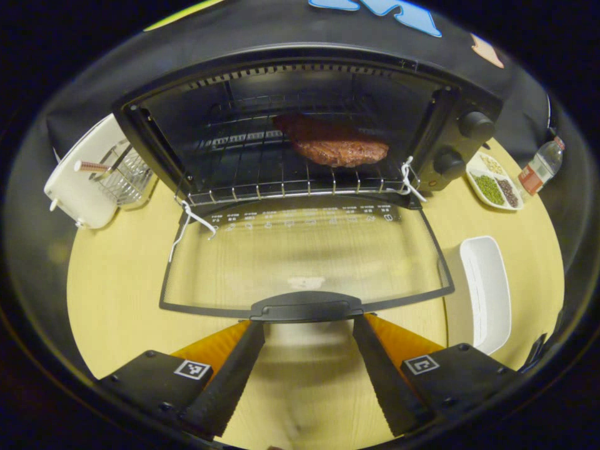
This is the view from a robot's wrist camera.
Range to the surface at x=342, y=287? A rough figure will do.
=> 17cm.
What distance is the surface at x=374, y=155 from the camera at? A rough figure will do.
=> 17cm or so.
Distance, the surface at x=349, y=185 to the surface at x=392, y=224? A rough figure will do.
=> The distance is about 7cm.
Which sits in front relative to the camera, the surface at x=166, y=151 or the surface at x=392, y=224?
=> The surface at x=166, y=151 is closer.
